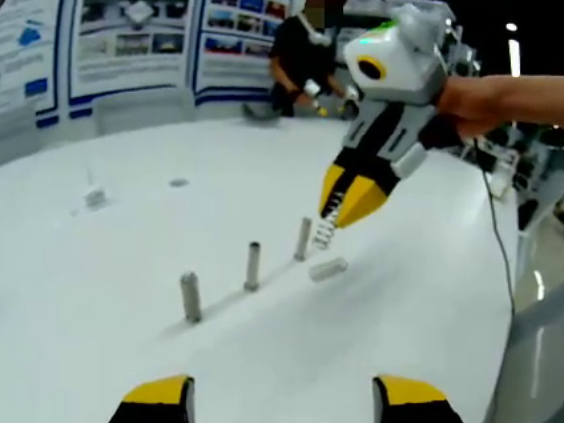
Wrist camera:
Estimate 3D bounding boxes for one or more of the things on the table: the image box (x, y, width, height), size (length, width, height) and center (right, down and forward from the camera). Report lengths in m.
- metal cylinder: [181, 271, 21, 52], [0.015, 0.009, 0.056], [-0.081, 0.080, 0.235] m

